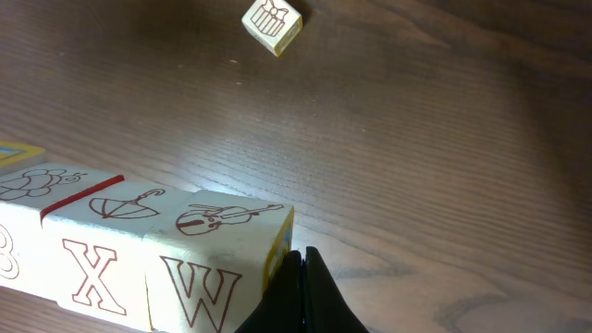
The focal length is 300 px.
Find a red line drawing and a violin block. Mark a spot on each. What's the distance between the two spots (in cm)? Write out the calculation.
Red line drawing: pixel (216, 308), depth ≈ 7.9 cm
Violin block: pixel (216, 251), depth ≈ 7.5 cm
Offset across the image ≈ 1.6 cm
Depth offset = 7.9 - 7.5 = 0.4 cm
Straight-line distance = √(offset across the image² + depth offset²) = √(1.6² + 0.4²) = 1.6 cm
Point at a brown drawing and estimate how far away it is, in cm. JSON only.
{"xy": [112, 208], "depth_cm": 9.1}
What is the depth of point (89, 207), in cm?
9.0
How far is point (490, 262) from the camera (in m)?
0.247
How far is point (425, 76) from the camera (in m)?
0.233
